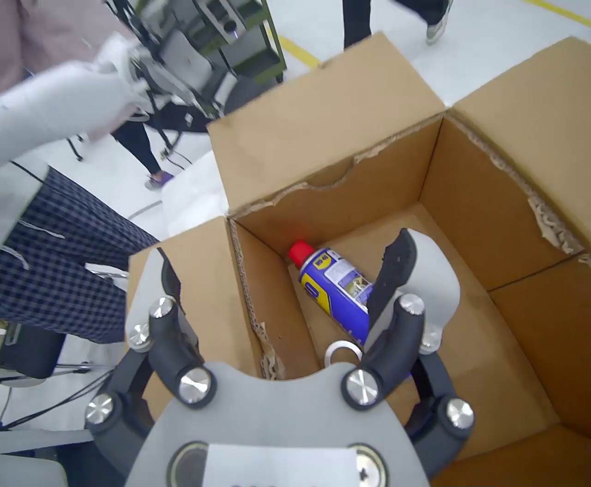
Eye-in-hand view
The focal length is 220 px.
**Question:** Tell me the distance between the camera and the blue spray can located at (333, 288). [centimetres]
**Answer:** 25.2 cm

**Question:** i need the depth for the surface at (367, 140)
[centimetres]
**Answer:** 20.3 cm

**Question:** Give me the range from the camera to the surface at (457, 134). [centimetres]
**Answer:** 17.8 cm

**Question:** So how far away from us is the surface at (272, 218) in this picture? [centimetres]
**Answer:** 24.8 cm

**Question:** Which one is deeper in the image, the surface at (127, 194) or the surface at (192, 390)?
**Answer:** The surface at (127, 194)

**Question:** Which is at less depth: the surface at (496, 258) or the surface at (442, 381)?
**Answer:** The surface at (442, 381)

